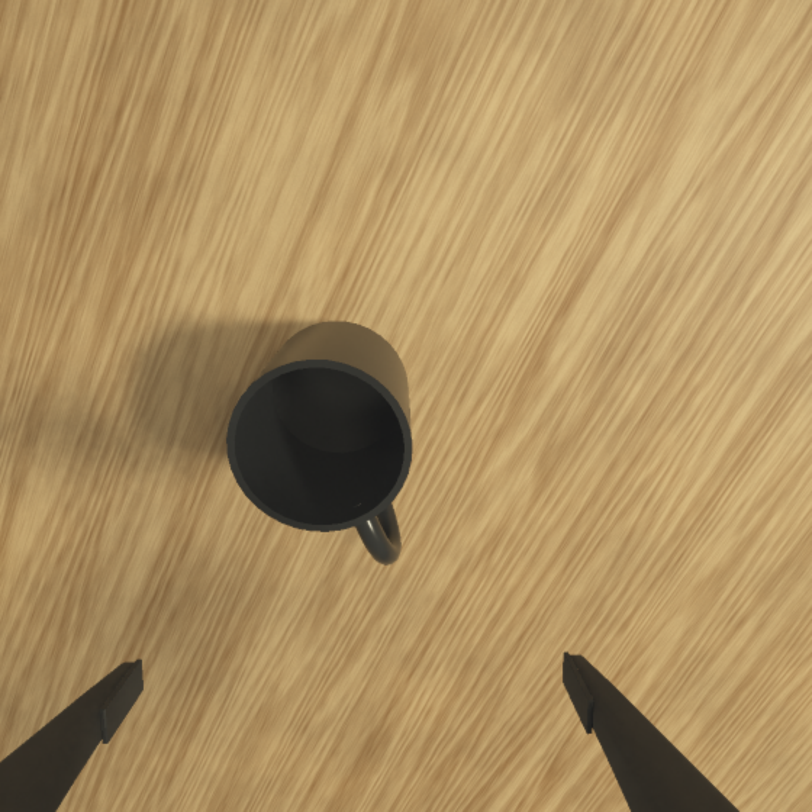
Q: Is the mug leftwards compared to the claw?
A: yes
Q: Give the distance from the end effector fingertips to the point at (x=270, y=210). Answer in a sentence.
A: The fingertips are 201 millimetres from the point at (x=270, y=210).
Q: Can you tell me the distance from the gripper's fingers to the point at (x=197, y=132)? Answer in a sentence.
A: The point at (x=197, y=132) is 228 millimetres away.
